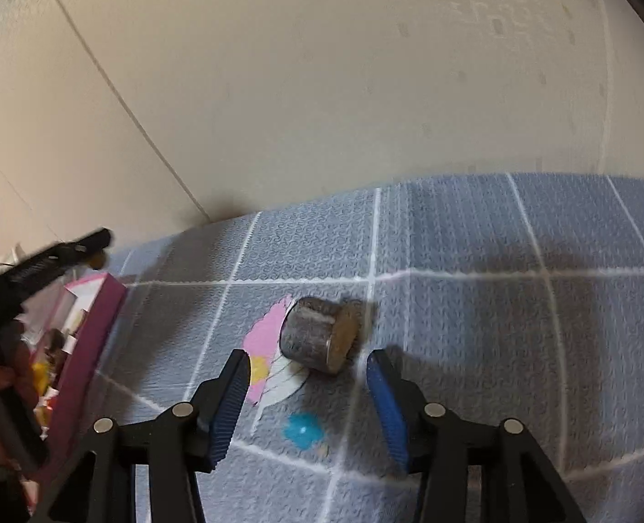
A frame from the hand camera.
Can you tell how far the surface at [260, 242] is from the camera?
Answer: approximately 8.9 in
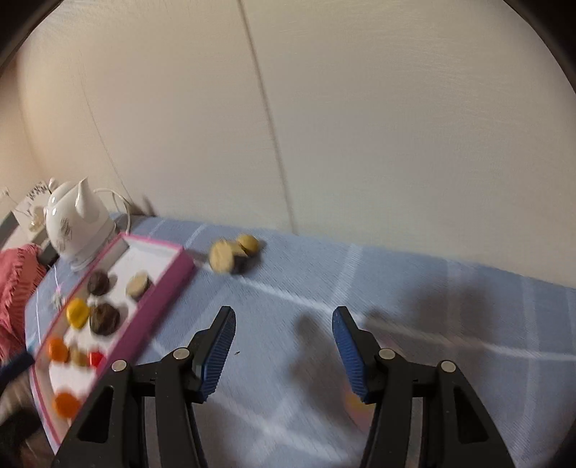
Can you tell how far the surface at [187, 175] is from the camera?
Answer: approximately 11.0 in
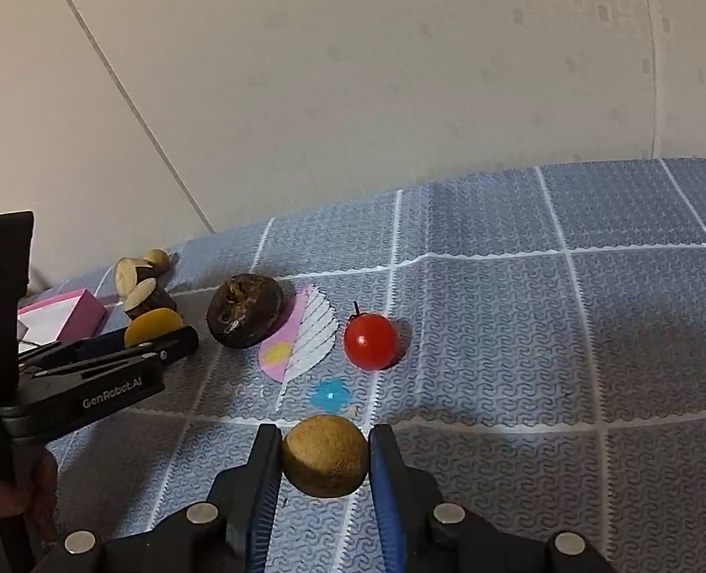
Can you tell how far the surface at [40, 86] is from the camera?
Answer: approximately 10.1 in
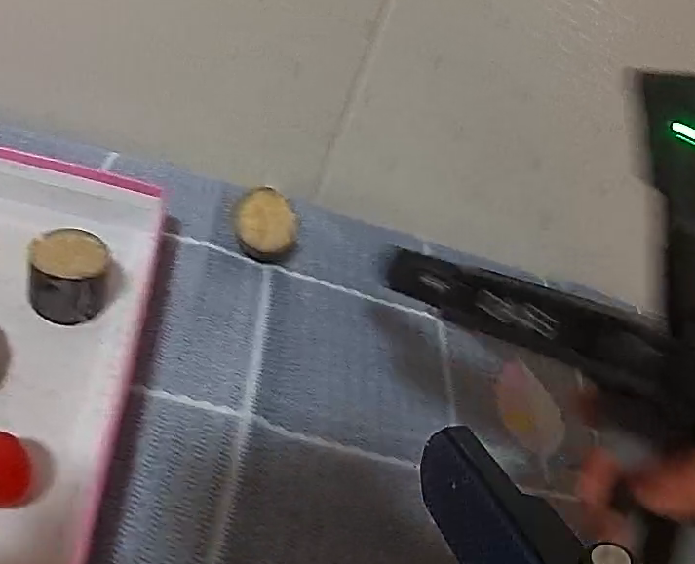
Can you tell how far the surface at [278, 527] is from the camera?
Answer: approximately 8.3 in
